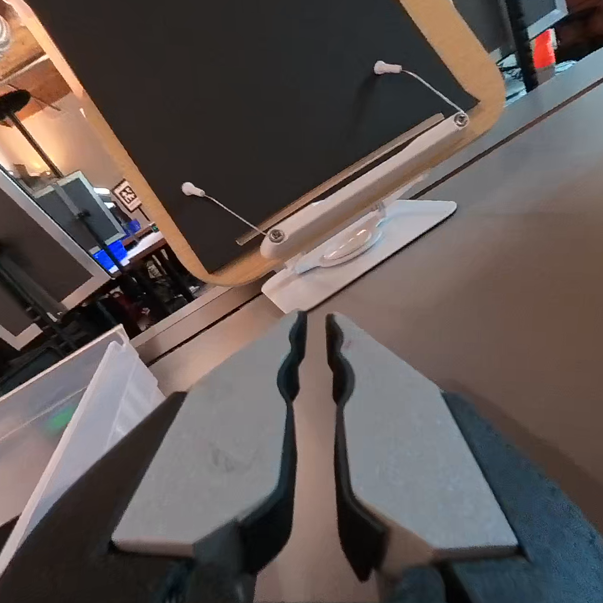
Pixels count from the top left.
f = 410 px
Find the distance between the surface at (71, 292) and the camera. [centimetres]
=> 79
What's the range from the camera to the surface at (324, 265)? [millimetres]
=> 499
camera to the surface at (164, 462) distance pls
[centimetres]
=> 8
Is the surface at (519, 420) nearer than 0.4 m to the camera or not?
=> yes
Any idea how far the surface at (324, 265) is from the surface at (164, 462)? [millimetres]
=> 432
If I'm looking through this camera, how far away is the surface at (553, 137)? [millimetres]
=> 497
